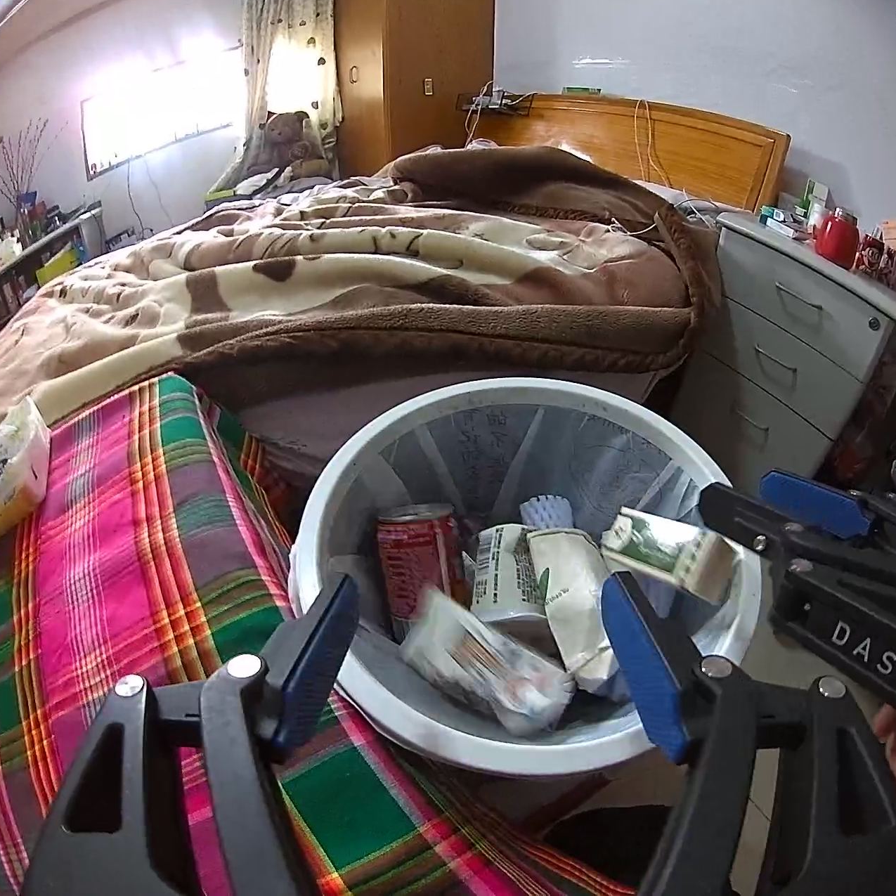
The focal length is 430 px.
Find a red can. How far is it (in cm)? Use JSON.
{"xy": [419, 556], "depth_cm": 24.2}
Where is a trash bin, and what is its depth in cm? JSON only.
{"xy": [317, 545], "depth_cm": 20.0}
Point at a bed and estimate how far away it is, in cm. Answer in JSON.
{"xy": [415, 278], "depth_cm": 54.3}
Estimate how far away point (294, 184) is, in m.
1.734
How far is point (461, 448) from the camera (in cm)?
31.2
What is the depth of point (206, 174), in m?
1.622
